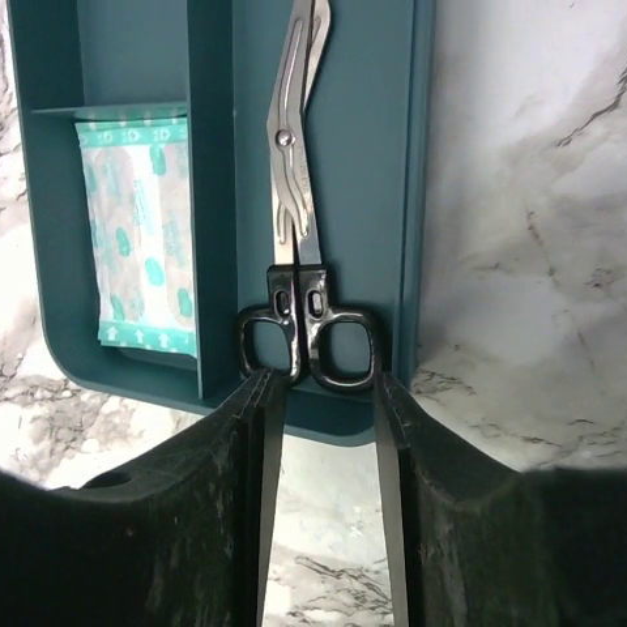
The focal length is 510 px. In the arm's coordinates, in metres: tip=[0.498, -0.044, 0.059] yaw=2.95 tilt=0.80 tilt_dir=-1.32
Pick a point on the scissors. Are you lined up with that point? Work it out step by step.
Scissors: pixel (299, 307)
Spot straight below the gripper: (371, 356)
Offset right in the image ≈ -0.027 m
Offset up in the image ≈ 0.016 m
Image right, in the arm's axes = (cos(yaw), sin(yaw)) = (cos(2.95), sin(2.95)) = (-0.982, 0.190)
Image up, in the arm's axes = (-sin(yaw), cos(yaw)) = (-0.190, -0.982)
Move = offset right * image right + offset up * image up = -0.027 * (-0.982, 0.190) + 0.016 * (-0.190, -0.982) = (0.023, -0.021) m
Target = tip + move = (0.498, -0.044) + (0.023, -0.021) = (0.521, -0.065) m
Length of the move = sqrt(0.023^2 + (-0.021)^2) = 0.031 m
Lined up (within 0.02 m)? 0.031 >= 0.02, so no
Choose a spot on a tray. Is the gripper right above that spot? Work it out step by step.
Tray: pixel (94, 59)
Spot straight below the gripper: (371, 356)
Offset right in the image ≈ -0.116 m
Offset up in the image ≈ 0.115 m
Image right, in the arm's axes = (cos(yaw), sin(yaw)) = (cos(2.95), sin(2.95)) = (-0.982, 0.190)
Image up, in the arm's axes = (-sin(yaw), cos(yaw)) = (-0.190, -0.982)
Move = offset right * image right + offset up * image up = -0.116 * (-0.982, 0.190) + 0.115 * (-0.190, -0.982) = (0.092, -0.135) m
Target = tip + move = (0.498, -0.044) + (0.092, -0.135) = (0.590, -0.179) m
Length of the move = sqrt(0.092^2 + (-0.135)^2) = 0.163 m
Lined up (within 0.02 m)? 0.163 >= 0.02, so no
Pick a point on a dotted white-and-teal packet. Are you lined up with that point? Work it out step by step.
Dotted white-and-teal packet: pixel (135, 160)
Spot straight below the gripper: (371, 356)
Offset right in the image ≈ -0.097 m
Offset up in the image ≈ 0.074 m
Image right, in the arm's axes = (cos(yaw), sin(yaw)) = (cos(2.95), sin(2.95)) = (-0.982, 0.190)
Image up, in the arm's axes = (-sin(yaw), cos(yaw)) = (-0.190, -0.982)
Move = offset right * image right + offset up * image up = -0.097 * (-0.982, 0.190) + 0.074 * (-0.190, -0.982) = (0.081, -0.091) m
Target = tip + move = (0.498, -0.044) + (0.081, -0.091) = (0.579, -0.135) m
Length of the move = sqrt(0.081^2 + (-0.091)^2) = 0.122 m
Lined up (within 0.02 m)? 0.122 >= 0.02, so no
